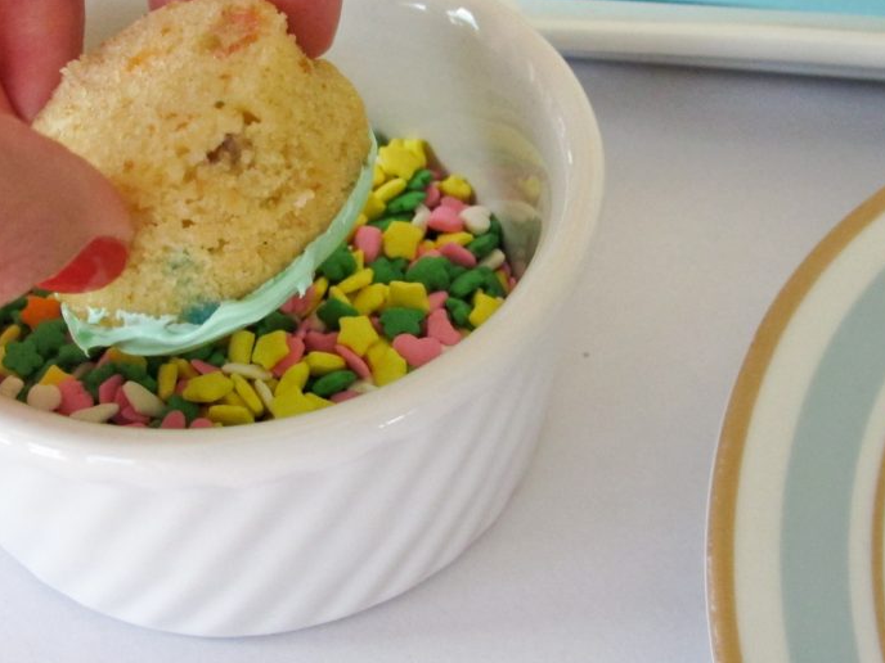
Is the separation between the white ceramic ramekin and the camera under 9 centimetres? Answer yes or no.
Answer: no
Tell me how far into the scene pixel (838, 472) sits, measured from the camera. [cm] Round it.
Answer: 22
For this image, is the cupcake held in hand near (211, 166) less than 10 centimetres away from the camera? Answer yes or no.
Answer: no
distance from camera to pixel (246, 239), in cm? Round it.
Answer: 22
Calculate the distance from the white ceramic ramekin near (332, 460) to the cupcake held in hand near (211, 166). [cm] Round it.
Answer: 4
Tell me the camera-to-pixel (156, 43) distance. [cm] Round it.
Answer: 22
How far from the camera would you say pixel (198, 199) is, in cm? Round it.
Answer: 21
